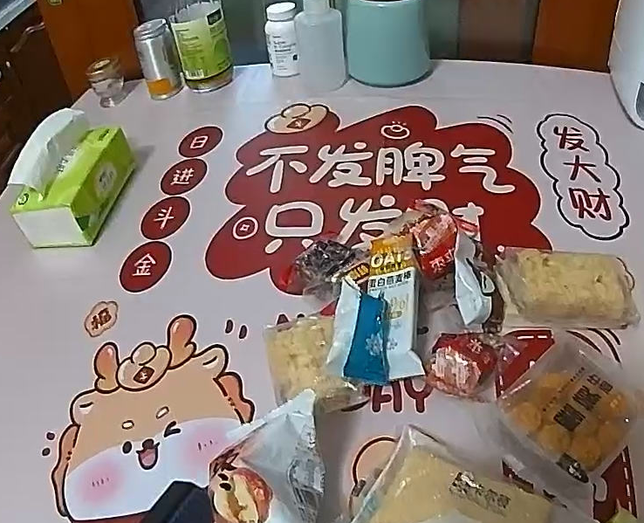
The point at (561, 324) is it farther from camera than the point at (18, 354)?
No.

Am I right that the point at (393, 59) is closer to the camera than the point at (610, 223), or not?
No.

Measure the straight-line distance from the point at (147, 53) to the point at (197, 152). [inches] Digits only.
8.0

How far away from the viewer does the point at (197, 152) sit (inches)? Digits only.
25.0

